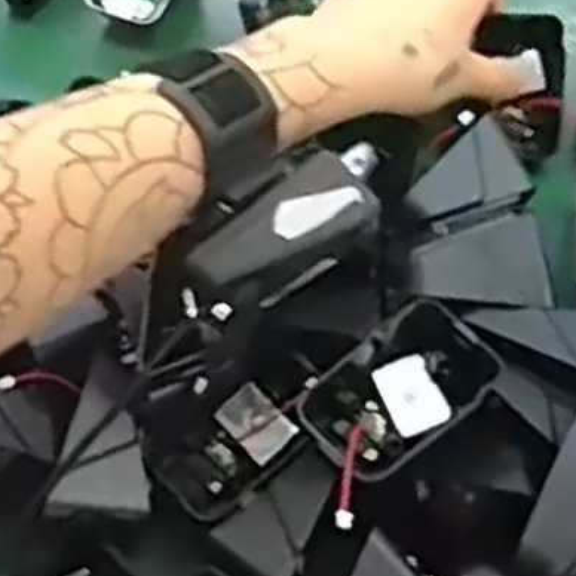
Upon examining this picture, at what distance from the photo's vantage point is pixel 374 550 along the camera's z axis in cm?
39.3

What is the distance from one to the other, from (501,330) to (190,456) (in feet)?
0.426

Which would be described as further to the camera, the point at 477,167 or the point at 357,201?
the point at 477,167

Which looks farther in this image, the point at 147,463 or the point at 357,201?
the point at 147,463

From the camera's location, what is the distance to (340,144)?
511 mm

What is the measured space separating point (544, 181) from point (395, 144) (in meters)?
0.078

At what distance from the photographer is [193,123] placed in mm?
376

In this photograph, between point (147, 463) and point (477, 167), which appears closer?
point (147, 463)

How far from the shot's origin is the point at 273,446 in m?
0.433

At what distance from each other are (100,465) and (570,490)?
6.63 inches

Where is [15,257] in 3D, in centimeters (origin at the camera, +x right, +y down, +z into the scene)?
(-8.0, -0.9, 32.8)

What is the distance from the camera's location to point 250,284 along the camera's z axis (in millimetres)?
380

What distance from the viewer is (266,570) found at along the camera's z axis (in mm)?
397

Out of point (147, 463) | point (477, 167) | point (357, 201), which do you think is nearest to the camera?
point (357, 201)

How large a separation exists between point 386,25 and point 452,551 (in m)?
0.203

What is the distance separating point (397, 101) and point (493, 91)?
0.262ft

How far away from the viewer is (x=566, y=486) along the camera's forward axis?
0.392 metres

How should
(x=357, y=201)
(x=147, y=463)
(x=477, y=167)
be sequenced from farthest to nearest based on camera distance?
1. (x=477, y=167)
2. (x=147, y=463)
3. (x=357, y=201)

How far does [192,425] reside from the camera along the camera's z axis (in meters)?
0.439

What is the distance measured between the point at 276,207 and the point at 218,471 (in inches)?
4.44

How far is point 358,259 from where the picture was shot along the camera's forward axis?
454 mm

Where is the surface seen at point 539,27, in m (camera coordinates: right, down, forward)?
(0.122, -0.126, 0.524)

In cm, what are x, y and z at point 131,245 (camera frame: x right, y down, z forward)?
(-5.3, -1.4, 37.3)
